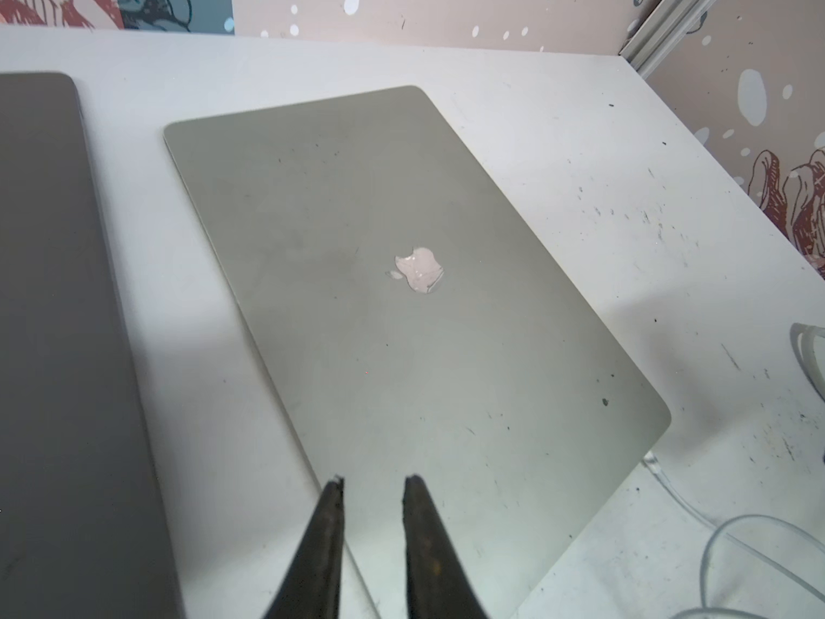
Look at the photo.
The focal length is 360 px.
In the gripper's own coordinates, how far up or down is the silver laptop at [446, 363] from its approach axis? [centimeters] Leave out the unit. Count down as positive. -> 3.8
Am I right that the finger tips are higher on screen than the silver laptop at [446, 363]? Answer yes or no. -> No
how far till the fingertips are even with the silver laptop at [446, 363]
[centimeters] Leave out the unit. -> 10.0
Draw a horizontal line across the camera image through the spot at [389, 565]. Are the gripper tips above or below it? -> Above
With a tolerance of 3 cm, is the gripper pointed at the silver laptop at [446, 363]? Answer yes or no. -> No
